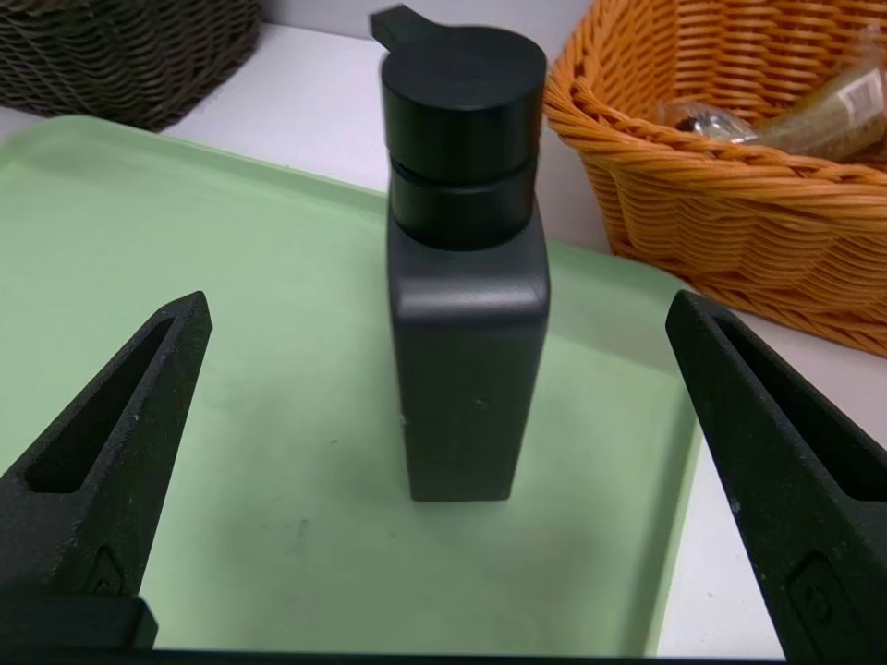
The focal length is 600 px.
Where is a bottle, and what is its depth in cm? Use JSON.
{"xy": [459, 72], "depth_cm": 10.9}
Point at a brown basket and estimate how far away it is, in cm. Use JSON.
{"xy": [825, 243], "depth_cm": 18.7}
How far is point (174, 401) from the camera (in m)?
0.096
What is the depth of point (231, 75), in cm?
40.2
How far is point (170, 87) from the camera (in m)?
0.346
